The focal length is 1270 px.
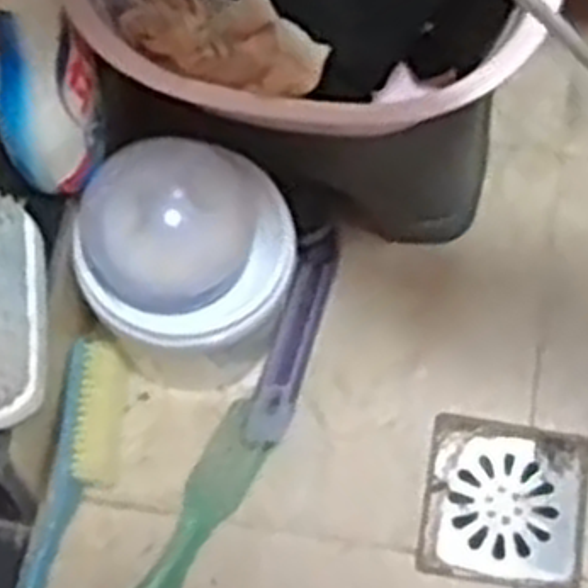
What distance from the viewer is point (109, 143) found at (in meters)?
0.733

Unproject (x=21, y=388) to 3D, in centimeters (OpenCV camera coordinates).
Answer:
(-13.8, 4.8, 65.3)

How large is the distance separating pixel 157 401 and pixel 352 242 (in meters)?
0.170

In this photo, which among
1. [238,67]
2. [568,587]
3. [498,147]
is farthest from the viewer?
[498,147]

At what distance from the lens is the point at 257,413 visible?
77.6cm

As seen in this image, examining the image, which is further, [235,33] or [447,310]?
[447,310]

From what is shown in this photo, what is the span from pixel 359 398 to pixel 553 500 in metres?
0.143

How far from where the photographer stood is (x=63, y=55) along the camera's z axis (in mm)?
653

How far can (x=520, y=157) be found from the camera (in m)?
0.897

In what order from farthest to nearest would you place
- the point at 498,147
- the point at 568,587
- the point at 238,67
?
the point at 498,147
the point at 568,587
the point at 238,67

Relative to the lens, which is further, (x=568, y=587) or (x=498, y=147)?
(x=498, y=147)

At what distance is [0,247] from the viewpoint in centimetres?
67.9

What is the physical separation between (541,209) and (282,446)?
0.246m

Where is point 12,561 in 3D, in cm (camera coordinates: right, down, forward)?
(-17.0, 16.2, 77.7)

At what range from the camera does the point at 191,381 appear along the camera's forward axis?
828mm

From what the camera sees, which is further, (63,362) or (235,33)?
(63,362)

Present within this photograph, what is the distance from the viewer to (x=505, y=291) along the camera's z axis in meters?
0.863

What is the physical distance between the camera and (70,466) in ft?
2.554

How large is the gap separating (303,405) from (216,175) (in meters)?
0.186

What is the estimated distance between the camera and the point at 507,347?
0.852 metres

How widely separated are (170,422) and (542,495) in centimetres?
24.8

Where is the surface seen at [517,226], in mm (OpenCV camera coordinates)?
(156, -47, 877)

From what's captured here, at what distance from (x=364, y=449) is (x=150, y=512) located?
142 millimetres
